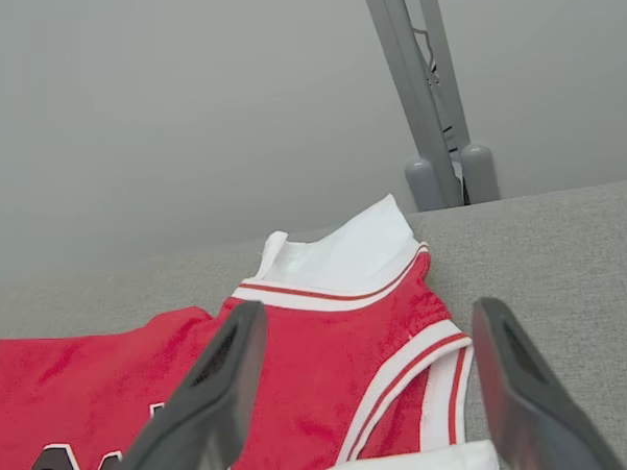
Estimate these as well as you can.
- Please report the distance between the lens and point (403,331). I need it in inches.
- Approx. 11.4 inches.
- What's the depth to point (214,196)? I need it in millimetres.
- Approx. 798 millimetres.
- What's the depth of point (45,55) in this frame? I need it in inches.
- Approx. 26.7 inches.
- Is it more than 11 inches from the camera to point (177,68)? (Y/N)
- Y.
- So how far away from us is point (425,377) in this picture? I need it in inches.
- Approx. 10.9 inches.
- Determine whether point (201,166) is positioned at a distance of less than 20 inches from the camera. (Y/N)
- N.
